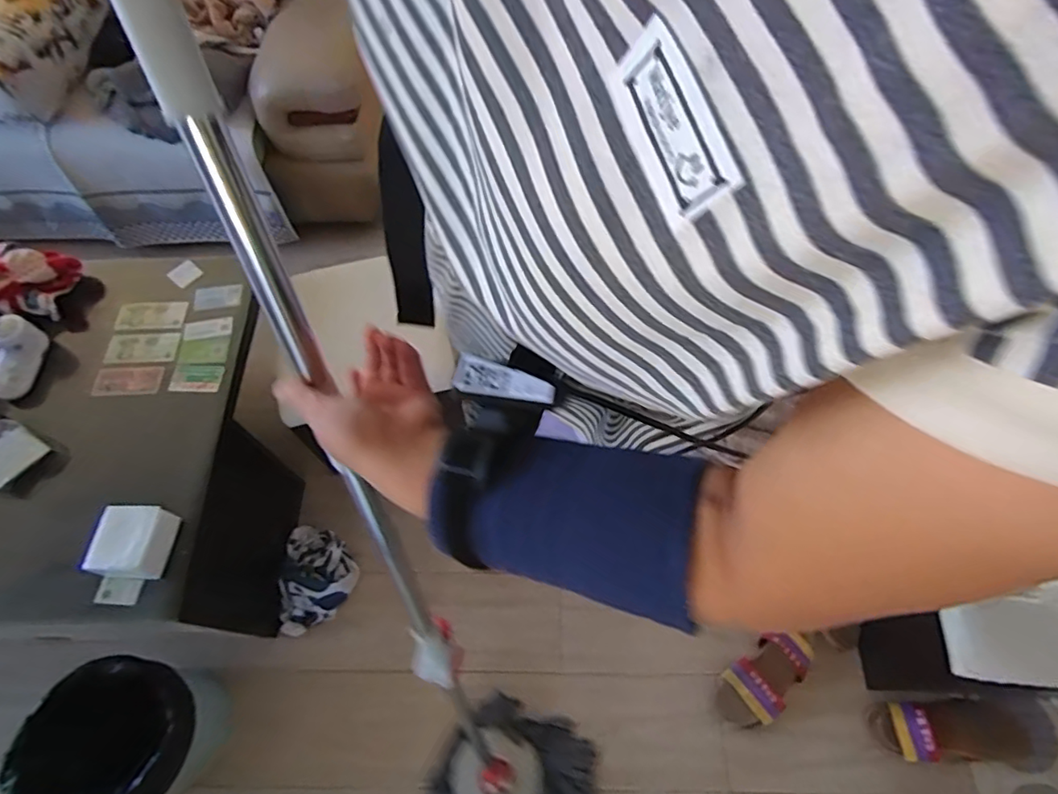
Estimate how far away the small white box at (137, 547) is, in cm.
84.9
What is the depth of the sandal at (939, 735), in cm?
106.2
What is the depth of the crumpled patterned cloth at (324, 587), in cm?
121.1
